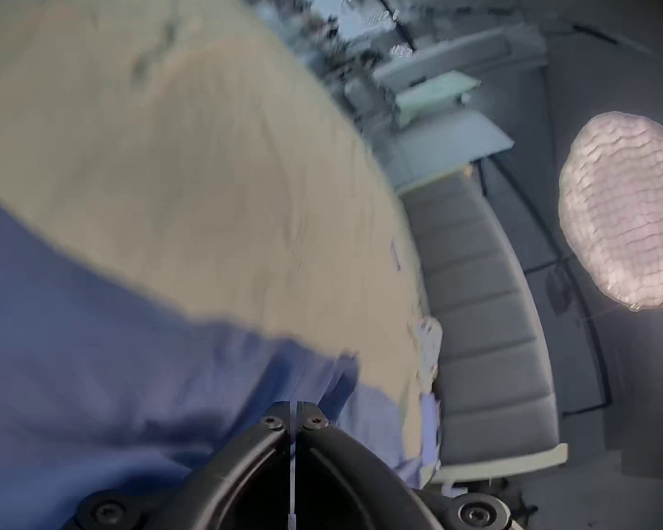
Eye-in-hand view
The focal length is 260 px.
(1) what is distance of pixel (x=476, y=288) to the camera
Use cm. Digits only.
Solution: 78.5
(2) what is distance of pixel (x=307, y=188) to the camera
Use cm. Digits only.
Solution: 33.0
(3) what is distance of pixel (x=154, y=236) to the camera
Use cm. Digits only.
Solution: 12.2
(4) what is distance of pixel (x=231, y=276) to the camera
Use cm. Digits only.
Solution: 16.7
(5) what is distance of pixel (x=496, y=366) to the camera
Use cm. Digits only.
Solution: 63.2
(6) what is distance of pixel (x=358, y=283) to the camera
Use cm. Digits only.
Solution: 37.5
